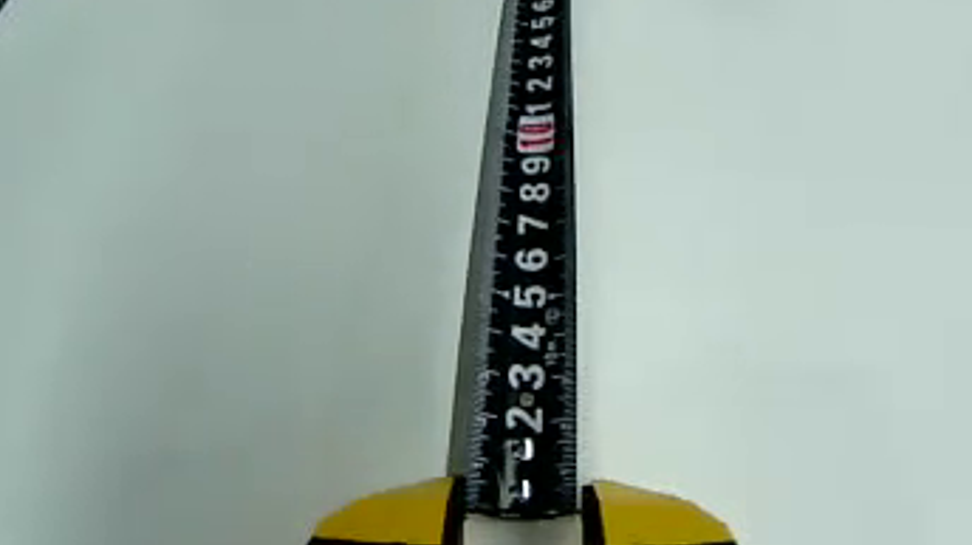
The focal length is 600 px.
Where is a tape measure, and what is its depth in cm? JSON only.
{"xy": [524, 408], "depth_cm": 13.3}
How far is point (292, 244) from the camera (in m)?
0.156
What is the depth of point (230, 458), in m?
0.124
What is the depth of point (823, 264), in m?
0.173
